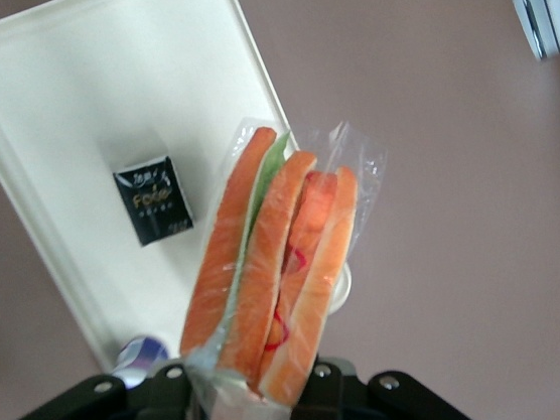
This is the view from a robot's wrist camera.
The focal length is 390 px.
### So how far away from us is the black packet in this picture? Measure in inches. No need to be exact.
14 inches

### Is there a sandwich in view?
yes

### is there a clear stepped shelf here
no

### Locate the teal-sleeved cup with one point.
The camera can't see the teal-sleeved cup from here.

